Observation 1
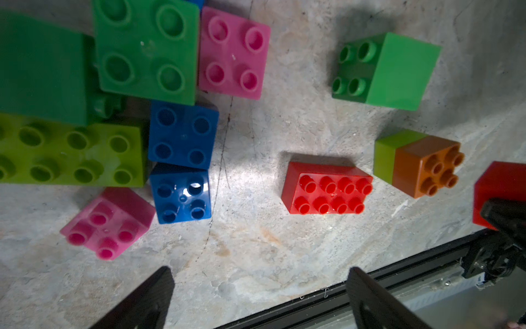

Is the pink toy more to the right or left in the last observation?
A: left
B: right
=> A
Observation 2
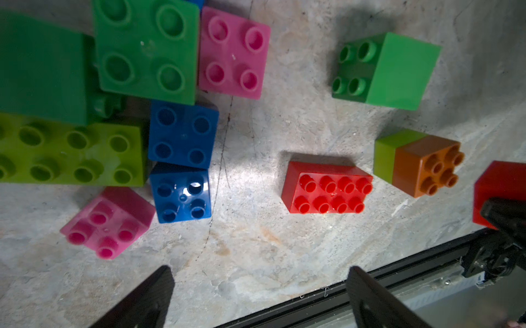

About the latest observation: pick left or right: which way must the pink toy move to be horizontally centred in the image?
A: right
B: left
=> A
